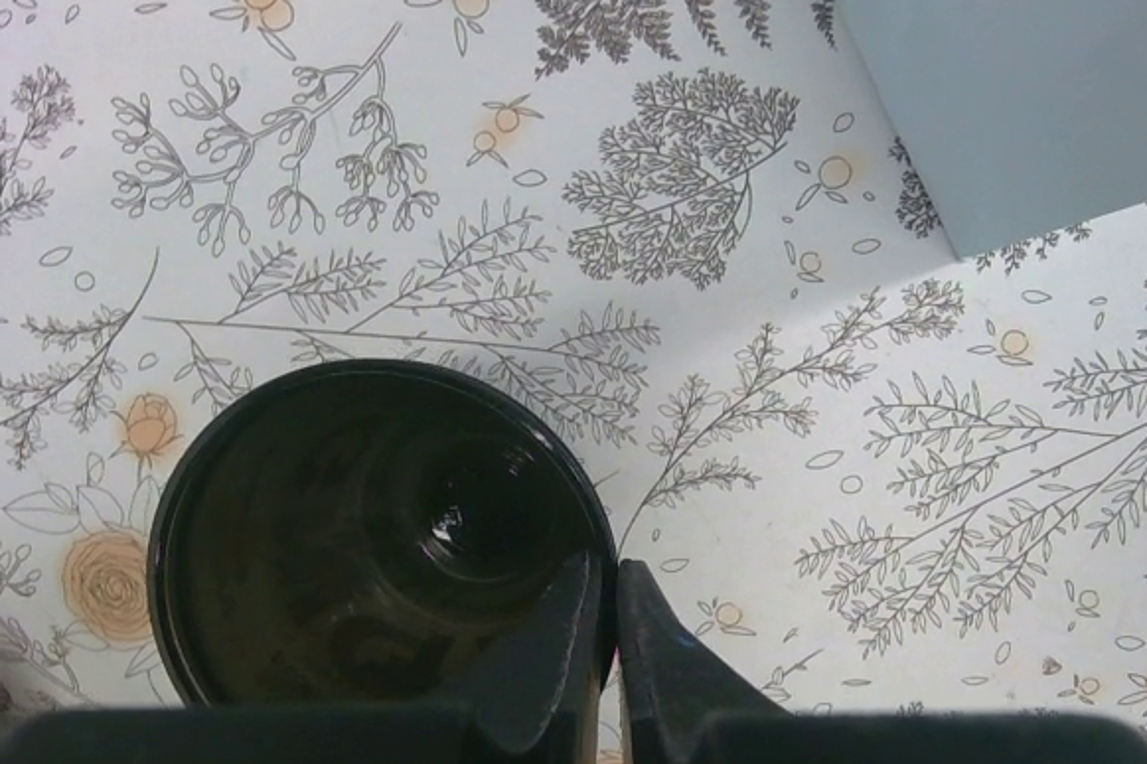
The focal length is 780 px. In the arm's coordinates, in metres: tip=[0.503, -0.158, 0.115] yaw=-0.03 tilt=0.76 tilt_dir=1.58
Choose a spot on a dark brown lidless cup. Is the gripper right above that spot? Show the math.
Dark brown lidless cup: pixel (370, 518)
Going straight down, the gripper lands at: (624, 503)
Error right in the image ~ -0.064 m
Error up in the image ~ 0.002 m
Image right, in the arm's axes = (cos(yaw), sin(yaw)) = (cos(-0.03), sin(-0.03)) = (1.000, -0.030)
Image up, in the arm's axes = (-sin(yaw), cos(yaw)) = (0.030, 1.000)
Move = error right * image right + error up * image up = -0.064 * (1.000, -0.030) + 0.002 * (0.030, 1.000) = (-0.064, 0.004) m
Goal = tip + move = (0.503, -0.158) + (-0.064, 0.004) = (0.439, -0.154) m
Length of the move = sqrt((-0.064)**2 + 0.004**2) = 0.064 m
Lined up (within 0.02 m)? 0.064 >= 0.02, so no
